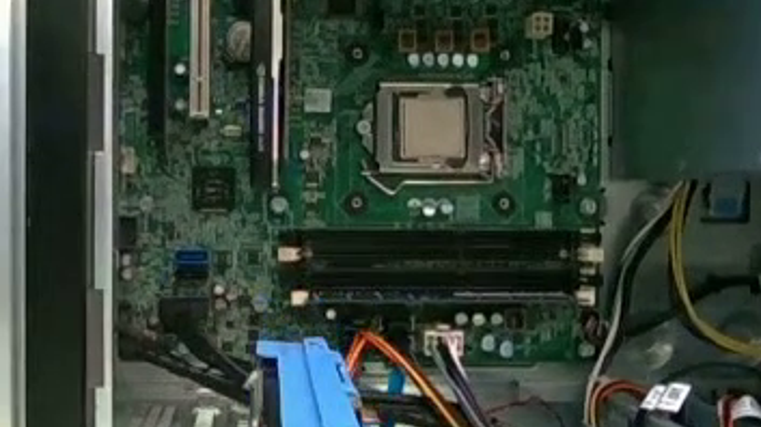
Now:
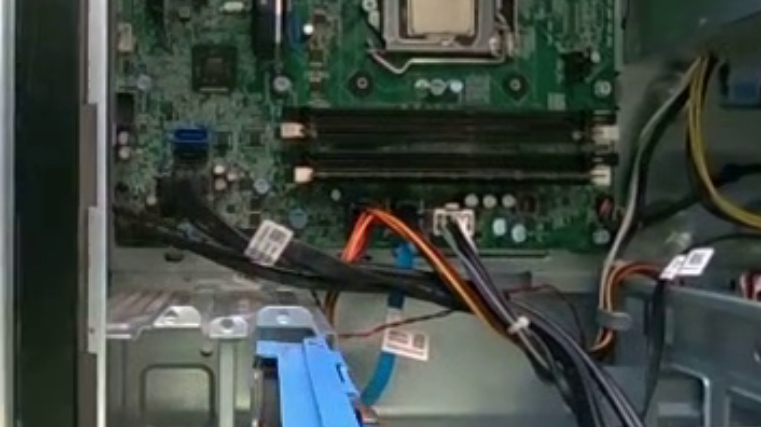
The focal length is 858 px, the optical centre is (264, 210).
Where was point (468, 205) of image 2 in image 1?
[458, 325]
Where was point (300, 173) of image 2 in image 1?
[297, 296]
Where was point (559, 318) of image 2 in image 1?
out of view
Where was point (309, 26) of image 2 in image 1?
[305, 149]
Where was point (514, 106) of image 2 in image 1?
[503, 225]
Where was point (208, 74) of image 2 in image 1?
[207, 195]
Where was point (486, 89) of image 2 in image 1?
[476, 208]
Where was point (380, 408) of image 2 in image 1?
out of view
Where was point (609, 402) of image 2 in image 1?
out of view
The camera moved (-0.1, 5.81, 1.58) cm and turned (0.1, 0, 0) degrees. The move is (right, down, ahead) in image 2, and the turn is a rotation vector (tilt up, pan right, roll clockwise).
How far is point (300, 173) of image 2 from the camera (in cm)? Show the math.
In image 1: (297, 296)
Lens distortion: small
Without the rotation = (297, 296) rotated by (-0.1, 0, 0) degrees = (297, 298)
Shift in y = 298 − 173 = 125 px
Pixels from centre = 298 − 210 = 88 px
Depth = (focal length × move down − pixels from centre × move ahead) / shift = (858 × 5.81 − 88 × 1.58) / 125 = (4984.98 − 139.04) / 125 = 4845.94 / 125 = 38.8 cm
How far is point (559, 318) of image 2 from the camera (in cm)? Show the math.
In image 1: out of view, so can't triangulate
Depth ≈ 41.9 cm
